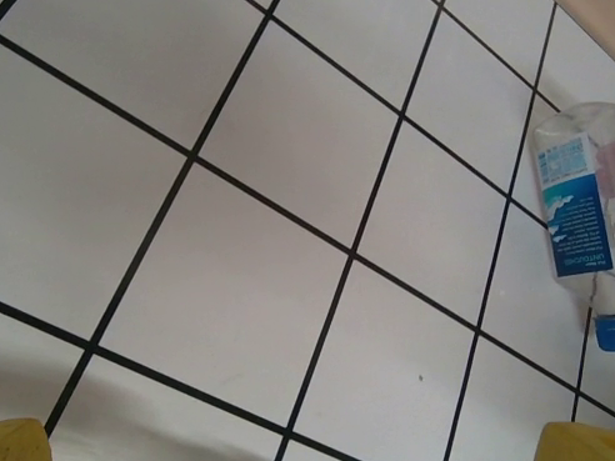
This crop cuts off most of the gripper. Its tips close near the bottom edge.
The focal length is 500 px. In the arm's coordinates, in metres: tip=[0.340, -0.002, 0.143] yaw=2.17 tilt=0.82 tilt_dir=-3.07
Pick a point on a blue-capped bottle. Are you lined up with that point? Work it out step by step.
Blue-capped bottle: pixel (594, 219)
Spot straight below the gripper: (140, 408)
Error right in the picture ≈ 0.265 m
Error up in the picture ≈ 0.112 m
Picture right, in the arm's axes = (cos(yaw), sin(yaw)) = (cos(2.17), sin(2.17)) = (-0.564, 0.826)
Picture up, in the arm's axes = (-sin(yaw), cos(yaw)) = (-0.826, -0.564)
Move = error right * picture right + error up * picture up = 0.265 * (-0.564, 0.826) + 0.112 * (-0.826, -0.564) = (-0.242, 0.156) m
Target = tip + move = (0.340, -0.002) + (-0.242, 0.156) = (0.098, 0.154) m
Distance to move = sqrt((-0.242)^2 + 0.156^2) = 0.288 m
Lined up (within 0.02 m)? 0.288 >= 0.02, so no
